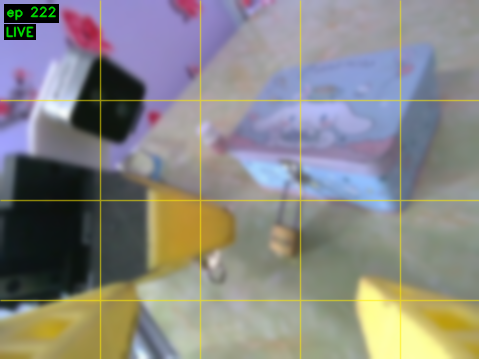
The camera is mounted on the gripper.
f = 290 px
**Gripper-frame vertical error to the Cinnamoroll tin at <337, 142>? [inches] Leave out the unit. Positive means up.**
0.1

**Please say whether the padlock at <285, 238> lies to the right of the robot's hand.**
Yes.

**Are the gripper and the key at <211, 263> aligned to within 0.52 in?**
No.

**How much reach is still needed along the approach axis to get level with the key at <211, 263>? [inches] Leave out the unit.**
1.8

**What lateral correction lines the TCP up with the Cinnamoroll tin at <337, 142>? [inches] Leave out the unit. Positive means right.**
2.9

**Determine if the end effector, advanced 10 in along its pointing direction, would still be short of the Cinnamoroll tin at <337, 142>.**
No.

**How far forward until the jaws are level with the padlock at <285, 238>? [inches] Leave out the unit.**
6.1

